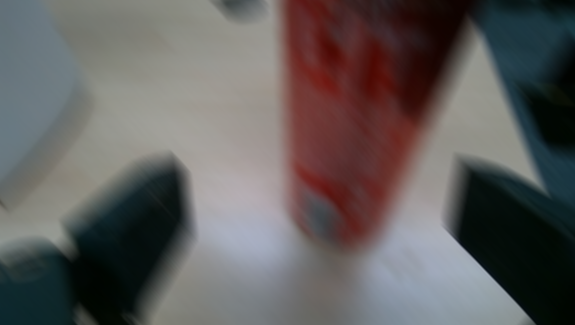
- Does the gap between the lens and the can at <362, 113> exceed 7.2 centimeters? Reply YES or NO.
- YES
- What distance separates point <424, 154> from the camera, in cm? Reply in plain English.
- Point <424, 154> lies at roughly 20.5 centimeters from the camera.
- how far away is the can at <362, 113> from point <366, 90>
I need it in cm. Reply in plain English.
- The vector from point <366, 90> to the can at <362, 113> has a length of 0.9 centimeters.
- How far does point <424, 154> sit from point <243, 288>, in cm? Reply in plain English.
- Going straight from point <243, 288> to point <424, 154> covers 13.9 centimeters.
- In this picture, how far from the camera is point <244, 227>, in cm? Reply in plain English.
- From the lens, point <244, 227> is about 17.5 centimeters away.
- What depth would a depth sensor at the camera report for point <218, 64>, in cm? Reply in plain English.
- The distance from the camera to point <218, 64> is 27.7 centimeters.
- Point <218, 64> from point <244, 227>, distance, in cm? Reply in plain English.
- Point <244, 227> lies at a distance from point <218, 64> of about 16.3 centimeters.
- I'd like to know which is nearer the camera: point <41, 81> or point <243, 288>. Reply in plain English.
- Checking point <41, 81> against point <243, 288>, the one with less depth is point <243, 288>.
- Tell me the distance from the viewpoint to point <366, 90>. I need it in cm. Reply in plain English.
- The camera's distance to point <366, 90> comes out to 9.6 centimeters.
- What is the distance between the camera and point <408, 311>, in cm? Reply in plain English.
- The range from the camera to point <408, 311> is 14.5 centimeters.
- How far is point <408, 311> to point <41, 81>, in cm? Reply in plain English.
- As the crow flies, point <408, 311> to point <41, 81> is 25.4 centimeters.
